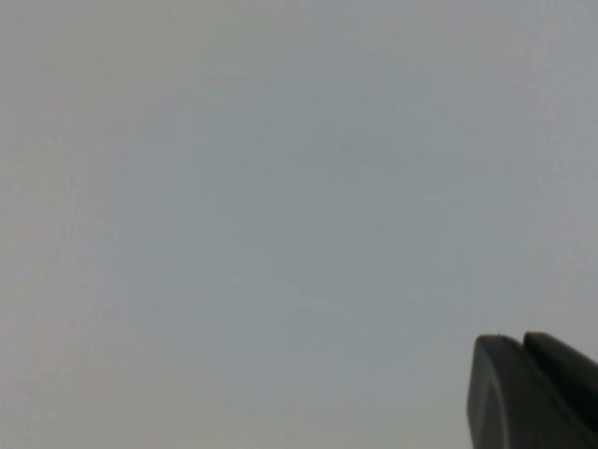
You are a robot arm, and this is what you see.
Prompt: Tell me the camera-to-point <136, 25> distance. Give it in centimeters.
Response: 34.4

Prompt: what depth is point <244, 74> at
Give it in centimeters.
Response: 34.3

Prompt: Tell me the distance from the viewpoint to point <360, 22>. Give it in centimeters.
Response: 34.2

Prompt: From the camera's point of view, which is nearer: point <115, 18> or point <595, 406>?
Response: point <595, 406>

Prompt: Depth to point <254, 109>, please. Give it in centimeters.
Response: 34.2

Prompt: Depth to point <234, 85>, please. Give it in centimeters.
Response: 34.3

